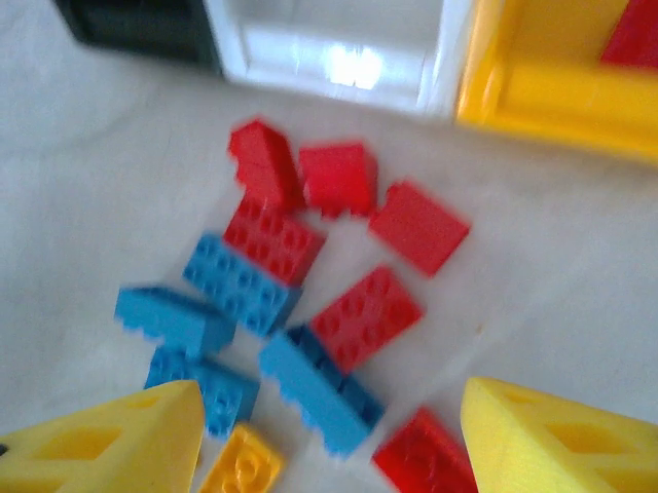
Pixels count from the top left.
Give me the side offset to the blue brick at pixel [320, 388], measured from the fingertips. Reply in plain English.
Answer: The side offset from the fingertips to the blue brick at pixel [320, 388] works out to 4 mm to the left.
In the wrist-mounted camera's picture, how far above or below the tool's aim does the red brick at pixel [632, 31] appear? Reply in plain English.
Answer: In the gripper's frame, the red brick at pixel [632, 31] sits relative to its pointing line, up or down, at 79 mm up.
Compute the lateral displacement of the red brick at pixel [632, 31] from the center of the fingertips. Reply in plain English.
Answer: The left/right gap between the gripper fingers and the red brick at pixel [632, 31] measures 115 mm to the right.
Please estimate the fingertips' distance from the yellow bin at pixel [555, 83]. Reply in plain English.
Answer: Right now, the yellow bin at pixel [555, 83] is 136 mm from the gripper tips.
